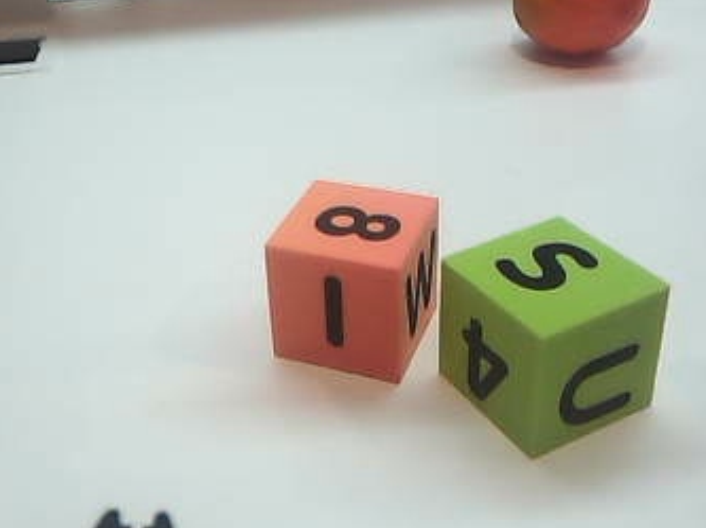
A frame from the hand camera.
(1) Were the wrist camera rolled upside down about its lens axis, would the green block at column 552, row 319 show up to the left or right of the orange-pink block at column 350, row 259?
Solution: Left.
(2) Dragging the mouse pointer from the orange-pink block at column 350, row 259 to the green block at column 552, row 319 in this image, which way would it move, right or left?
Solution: Right.
